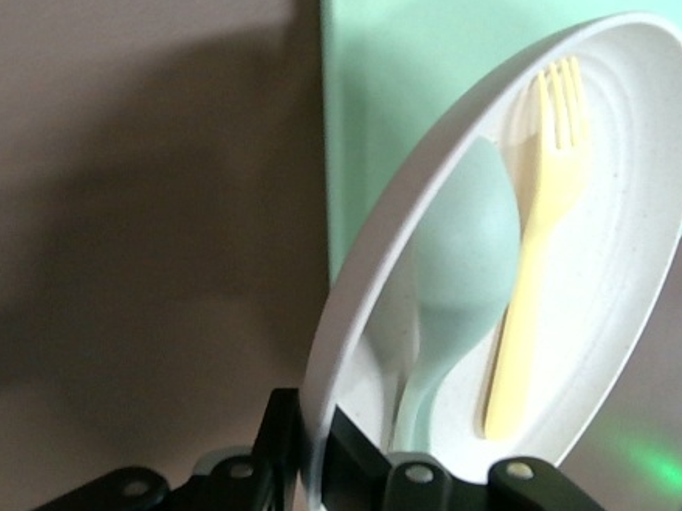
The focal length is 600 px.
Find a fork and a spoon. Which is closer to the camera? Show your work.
Fork: pixel (563, 166), depth ≈ 19.9 cm
Spoon: pixel (465, 238), depth ≈ 16.6 cm
Comparison: 16.6 < 19.9
Closer to the camera: spoon
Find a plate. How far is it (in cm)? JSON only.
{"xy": [611, 249], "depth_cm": 24.1}
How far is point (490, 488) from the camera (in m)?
0.11
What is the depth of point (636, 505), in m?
0.65
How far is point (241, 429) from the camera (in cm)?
26.5
